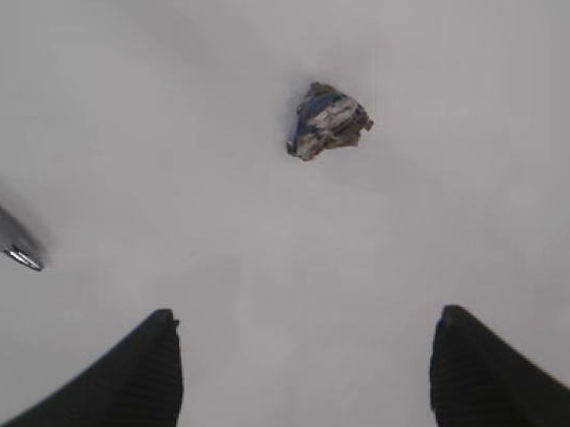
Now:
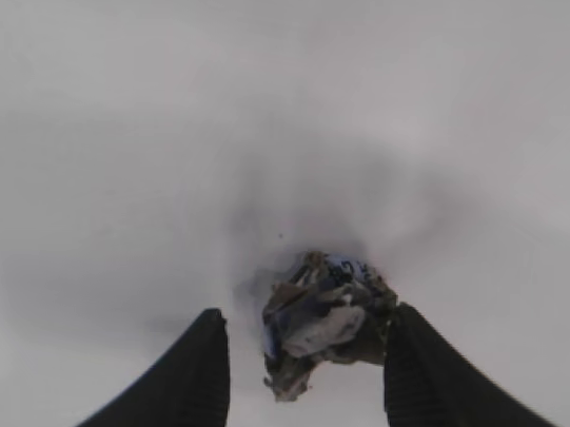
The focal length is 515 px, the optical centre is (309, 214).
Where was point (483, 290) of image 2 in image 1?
[410, 134]
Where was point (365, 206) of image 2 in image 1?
[357, 66]
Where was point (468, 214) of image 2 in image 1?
[409, 85]
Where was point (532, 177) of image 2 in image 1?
[444, 71]
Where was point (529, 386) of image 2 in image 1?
[426, 204]
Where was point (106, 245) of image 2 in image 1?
[215, 54]
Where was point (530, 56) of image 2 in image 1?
[451, 3]
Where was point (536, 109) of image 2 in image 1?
[451, 32]
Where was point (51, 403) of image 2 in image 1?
[153, 149]
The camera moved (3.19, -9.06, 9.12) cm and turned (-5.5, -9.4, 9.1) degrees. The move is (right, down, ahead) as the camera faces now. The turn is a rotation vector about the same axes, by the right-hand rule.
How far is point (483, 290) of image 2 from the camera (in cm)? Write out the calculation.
Match in image 1: (410, 134)
Lens distortion: small
Without the rotation = (410, 134) rotated by (5.5, 9.4, -9.1) degrees = (485, 54)
Disparity in y = 54 - 290 = -236 px
Pixels from centre = 54 - 214 = -160 px
Depth = (focal length · move down - pixels from centre · move ahead) / disparity = (515 · (-9.06) - (-160) · 9.12) / (-236) = (-4665.9 - (-1459.2)) / (-236) = -3206.7 / (-236) = 13.6 cm
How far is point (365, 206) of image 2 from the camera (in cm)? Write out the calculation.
Match in image 1: (357, 66)
Lens distortion: small
Without the rotation = (357, 66) rotated by (5.5, 9.4, -9.1) degrees = (417, -7)
Disparity in y = -7 - 206 = -213 px
Pixels from centre = -7 - 214 = -221 px
Depth = (focal length · move down - pixels from centre · move ahead) / disparity = (515 · (-9.06) - (-221) · 9.12) / (-213) = (-4665.9 - (-2015.52)) / (-213) = -2650.38 / (-213) = 12.4 cm
